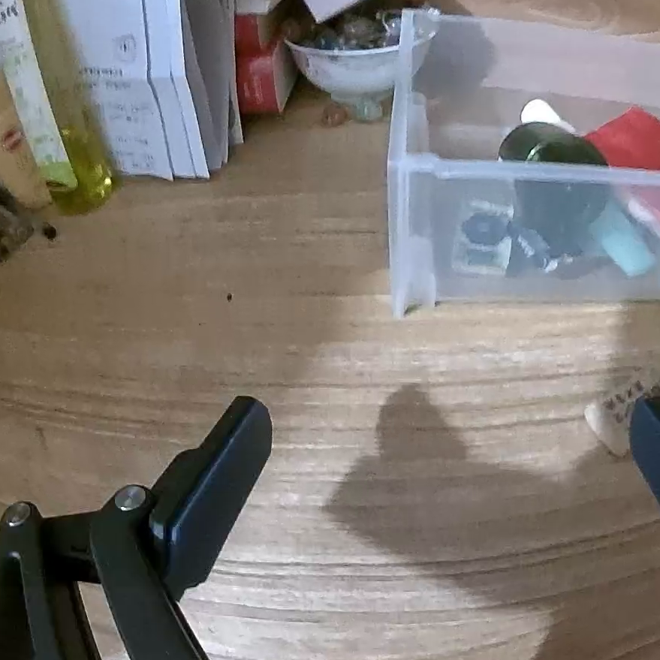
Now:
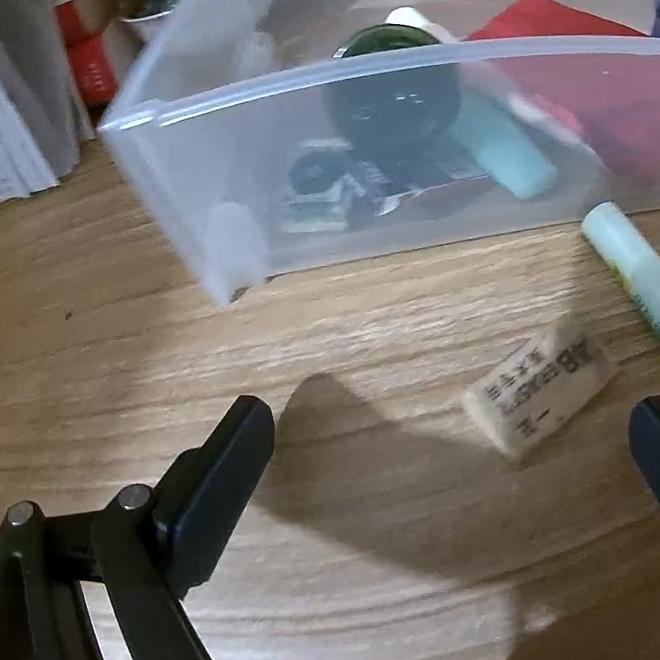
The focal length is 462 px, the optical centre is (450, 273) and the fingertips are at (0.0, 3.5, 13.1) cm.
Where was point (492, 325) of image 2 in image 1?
[603, 363]
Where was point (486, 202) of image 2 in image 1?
[602, 274]
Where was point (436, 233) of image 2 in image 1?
[565, 291]
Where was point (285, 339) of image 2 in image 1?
[452, 351]
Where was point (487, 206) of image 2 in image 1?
[602, 278]
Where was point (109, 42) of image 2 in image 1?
[276, 61]
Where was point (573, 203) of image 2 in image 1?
out of view
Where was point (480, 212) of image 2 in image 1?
[596, 281]
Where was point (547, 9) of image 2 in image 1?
[651, 126]
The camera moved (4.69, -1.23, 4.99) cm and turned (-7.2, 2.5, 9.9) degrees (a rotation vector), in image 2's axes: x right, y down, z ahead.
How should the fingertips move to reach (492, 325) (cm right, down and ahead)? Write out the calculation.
Match in image 1: (603, 363)
Lens distortion: too large to triangulate
Depth by eye: about 14.0 cm
Right of the camera = (x - centre x) * depth / focal length = (492 - 450) * 14.0 / 462 = 1.3 cm
Down from the camera = (y - centre y) * depth / focal length = (325 - 273) * 14.0 / 462 = 1.6 cm
From the fingertips = (right, down, depth) - fingertips = (1.3, 1.6, 14.0) - (0.0, 3.5, 13.1) = (1.3, -1.9, 0.9) cm
Is that point where the fingertips would close? maybe
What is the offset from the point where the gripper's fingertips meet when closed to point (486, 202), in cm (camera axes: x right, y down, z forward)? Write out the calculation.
Match in image 1: (602, 274)
Lens distortion: too large to triangulate
Depth by eye: about 14.2 cm
Right of the camera = (x - centre x) * depth / focal length = (486 - 450) * 14.2 / 462 = 1.1 cm
Down from the camera = (y - centre y) * depth / focal length = (202 - 273) * 14.2 / 462 = -2.2 cm
From the fingertips = (right, down, depth) - fingertips = (1.1, -2.2, 14.2) - (0.0, 3.5, 13.1) = (1.1, -5.7, 1.1) cm
Is that point where the fingertips would close? no
